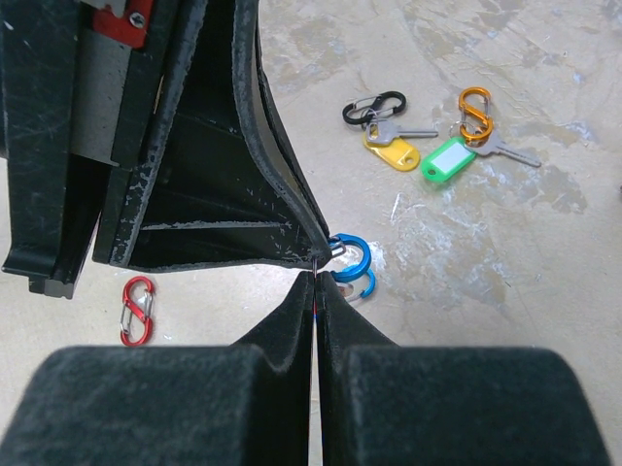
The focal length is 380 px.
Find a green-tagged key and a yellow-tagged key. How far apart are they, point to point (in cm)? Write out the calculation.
Green-tagged key: at (452, 155), depth ≈ 27.0 cm
Yellow-tagged key: at (398, 154), depth ≈ 28.2 cm
Gap across the image ≈ 3.6 cm
Depth gap = 28.2 − 27.0 = 1.2 cm
Total distance = √(gap across the image² + depth gap²) = √(3.6² + 1.2²) = 3.8 cm
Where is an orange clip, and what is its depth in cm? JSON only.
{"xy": [467, 109], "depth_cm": 28.3}
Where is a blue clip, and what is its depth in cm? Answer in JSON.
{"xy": [353, 272], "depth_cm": 16.1}
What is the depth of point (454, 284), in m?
0.24
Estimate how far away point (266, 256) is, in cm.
15.0
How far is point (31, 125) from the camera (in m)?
0.07
